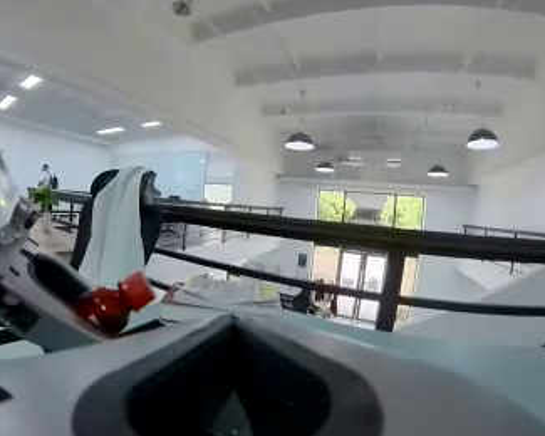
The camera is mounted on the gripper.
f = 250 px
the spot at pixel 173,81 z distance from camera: 11.1 feet
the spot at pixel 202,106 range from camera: 13.4 feet
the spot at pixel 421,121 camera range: 17.0 feet
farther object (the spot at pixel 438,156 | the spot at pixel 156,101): The spot at pixel 438,156
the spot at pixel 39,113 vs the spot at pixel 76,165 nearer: The spot at pixel 39,113
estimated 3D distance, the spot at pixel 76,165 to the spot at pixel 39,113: 4.9 feet
